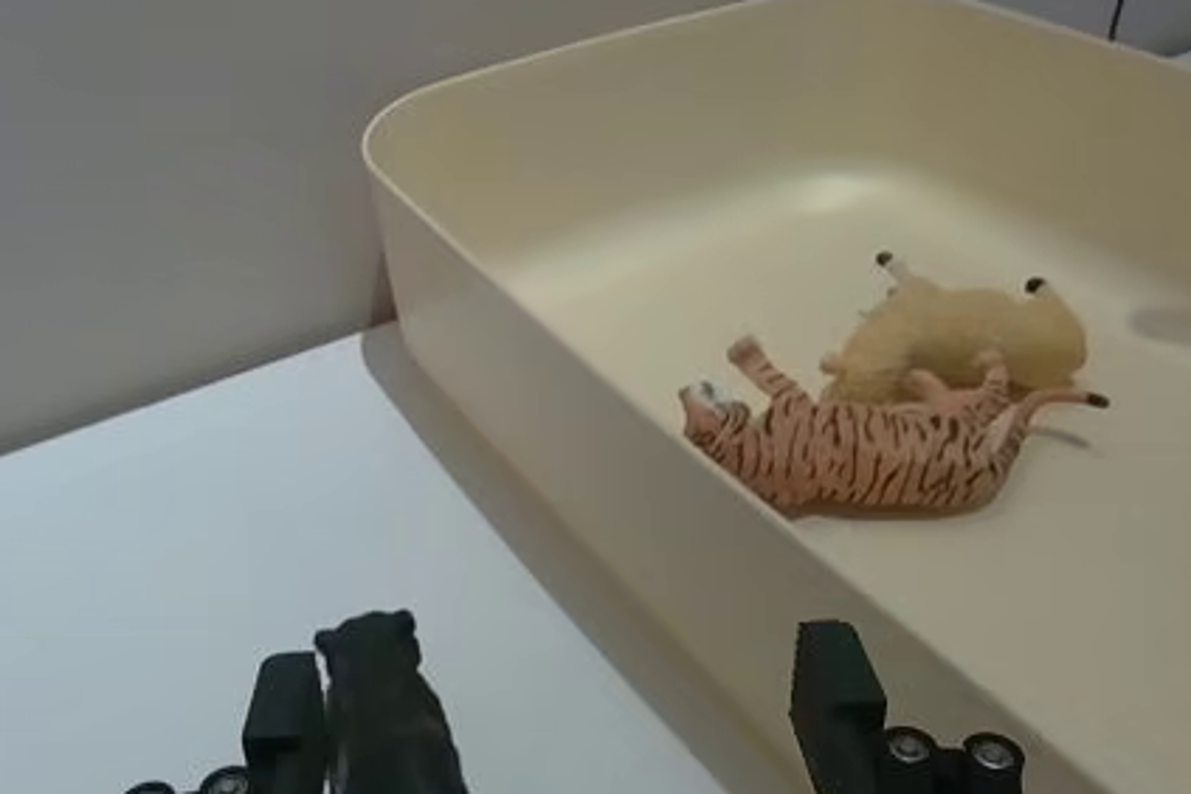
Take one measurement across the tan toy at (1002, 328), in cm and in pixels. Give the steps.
Actual span ~ 6.7 cm
Edge pixels: (860, 328), (1082, 328)
Span in pixels = 1082 - 860 = 222 px
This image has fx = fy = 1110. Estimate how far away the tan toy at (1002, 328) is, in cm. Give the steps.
Depth = focal length * actual span / span in pixels = 1110 * 6.7 / 222 = 33.5 cm
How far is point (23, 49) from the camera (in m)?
0.29
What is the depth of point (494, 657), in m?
0.28
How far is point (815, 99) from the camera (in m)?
0.44
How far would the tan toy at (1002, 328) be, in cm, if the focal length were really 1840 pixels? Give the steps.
Depth = focal length * actual span / span in pixels = 1840 * 6.7 / 222 = 55.5 cm
